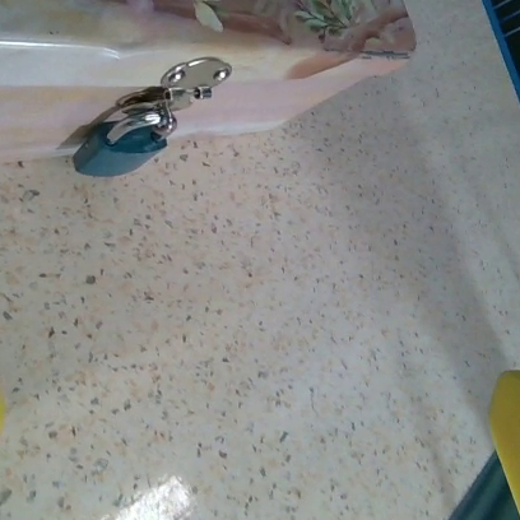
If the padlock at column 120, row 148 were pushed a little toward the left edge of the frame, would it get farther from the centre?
yes
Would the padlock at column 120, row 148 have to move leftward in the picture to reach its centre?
no
